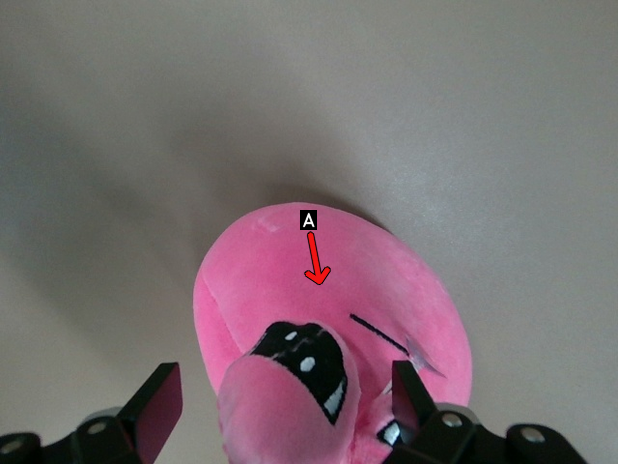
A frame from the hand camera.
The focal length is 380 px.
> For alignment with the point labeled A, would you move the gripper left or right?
Right
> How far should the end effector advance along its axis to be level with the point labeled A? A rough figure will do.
0.02 meters
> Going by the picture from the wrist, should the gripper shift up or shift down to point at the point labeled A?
Up
